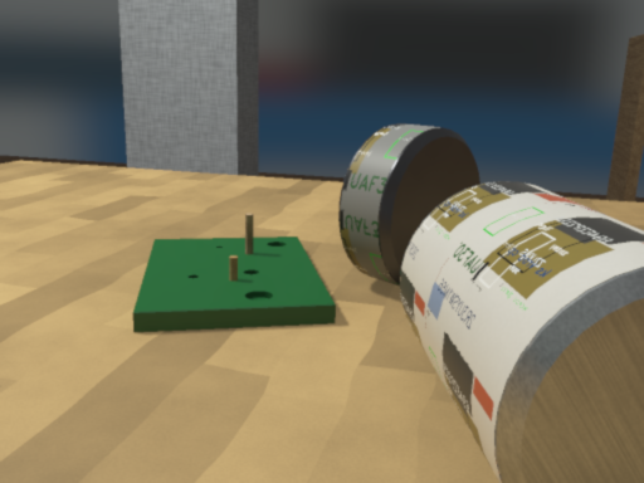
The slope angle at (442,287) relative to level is 69 deg.
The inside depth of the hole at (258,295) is 3 mm.
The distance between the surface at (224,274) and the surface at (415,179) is 107 mm.
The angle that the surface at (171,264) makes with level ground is 0 deg.
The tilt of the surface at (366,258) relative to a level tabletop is 58 deg.
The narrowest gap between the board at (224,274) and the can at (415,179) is 18 mm.
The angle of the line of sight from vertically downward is 75 deg.
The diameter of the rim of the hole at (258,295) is 13 mm.
